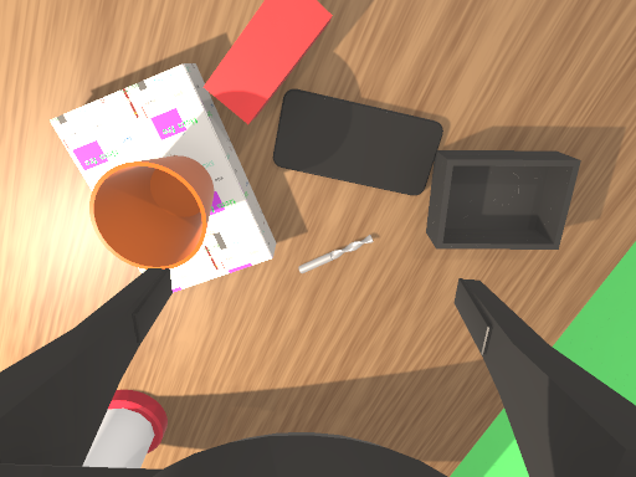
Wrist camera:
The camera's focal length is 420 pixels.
- Report the depth value at the phone seen at x=355, y=142. [centimetres] Round it. Digits only.
= 38
- Depth to the block seen at x=266, y=54, please. [centimetres] Round it. Digits only.
= 31
- Is the book seen at x=183, y=131 out past 70 cm from the camera? True or false?
= False
